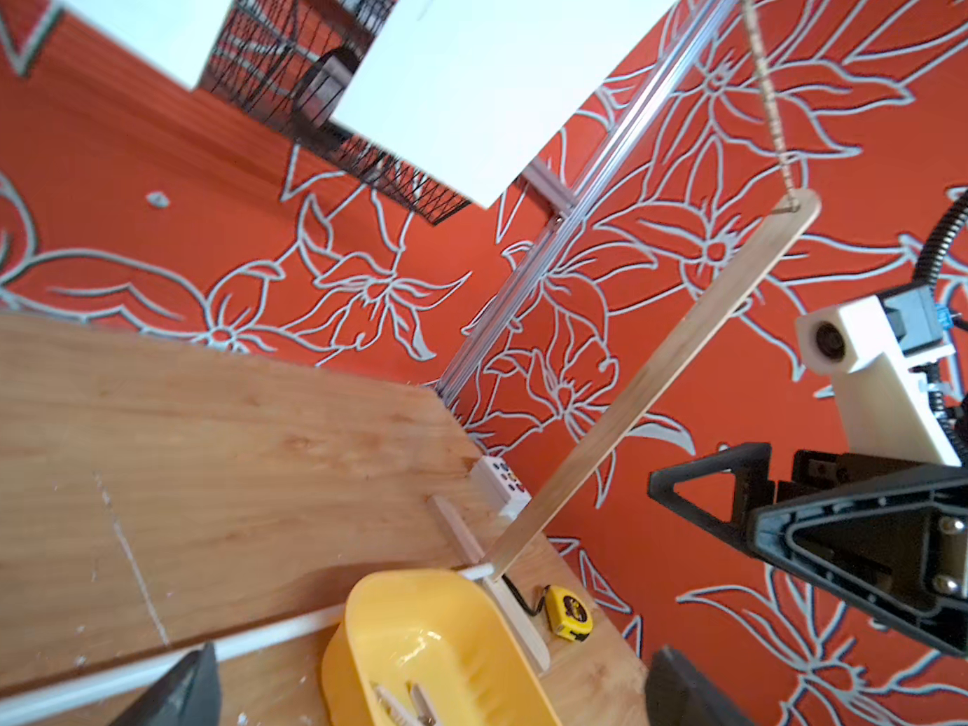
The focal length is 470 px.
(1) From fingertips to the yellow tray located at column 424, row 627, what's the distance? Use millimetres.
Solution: 365 mm
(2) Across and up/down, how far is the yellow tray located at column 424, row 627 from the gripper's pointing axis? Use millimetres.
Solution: left by 9 mm, down by 277 mm
